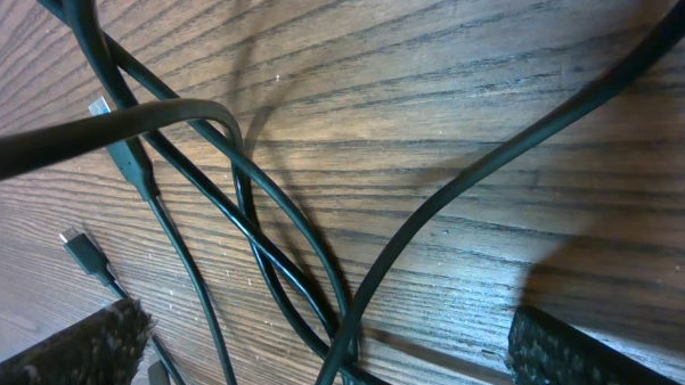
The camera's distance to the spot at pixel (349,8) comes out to 9.8 cm.
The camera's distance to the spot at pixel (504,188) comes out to 9.4 cm.
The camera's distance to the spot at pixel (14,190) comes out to 26.1 cm.
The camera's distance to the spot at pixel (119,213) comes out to 19.5 cm.
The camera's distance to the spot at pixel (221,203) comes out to 13.4 cm.
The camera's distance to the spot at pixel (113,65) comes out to 8.8 cm.
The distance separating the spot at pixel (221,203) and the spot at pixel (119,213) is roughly 9.8 cm.
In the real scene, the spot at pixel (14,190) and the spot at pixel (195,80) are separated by 22.7 cm, point to point.
